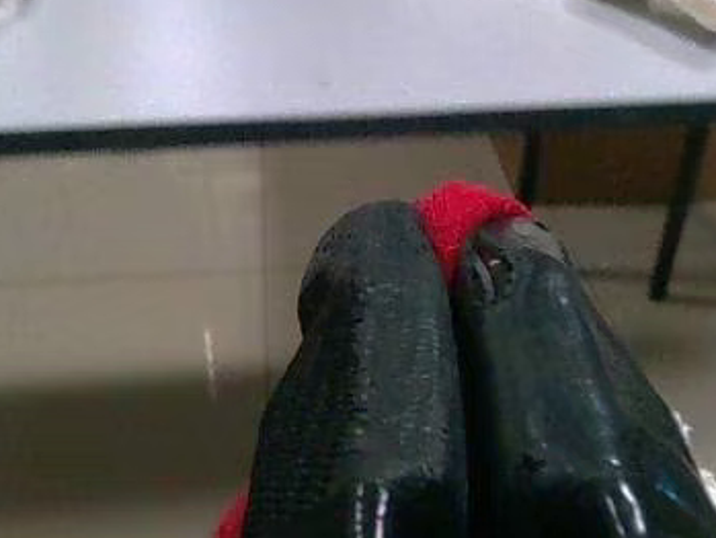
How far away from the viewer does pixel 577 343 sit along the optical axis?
0.066 metres

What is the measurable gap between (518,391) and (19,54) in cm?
45.6

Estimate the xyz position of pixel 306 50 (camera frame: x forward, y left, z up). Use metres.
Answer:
(0.466, 0.029, 0.124)

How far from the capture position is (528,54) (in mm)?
468

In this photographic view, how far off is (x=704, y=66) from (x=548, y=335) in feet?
1.477

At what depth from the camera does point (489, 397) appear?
0.066 meters

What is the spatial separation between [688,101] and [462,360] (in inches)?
16.29

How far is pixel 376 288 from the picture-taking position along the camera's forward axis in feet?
0.242

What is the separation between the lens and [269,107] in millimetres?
411

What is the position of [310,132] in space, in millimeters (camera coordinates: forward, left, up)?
(414, 24, 68)

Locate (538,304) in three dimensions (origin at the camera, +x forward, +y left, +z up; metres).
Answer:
(0.070, -0.015, -0.003)

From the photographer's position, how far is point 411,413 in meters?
0.062

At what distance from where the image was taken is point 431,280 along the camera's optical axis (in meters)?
0.076

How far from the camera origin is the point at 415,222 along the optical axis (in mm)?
86

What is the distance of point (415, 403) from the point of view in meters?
0.063

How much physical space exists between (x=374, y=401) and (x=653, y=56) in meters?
0.459
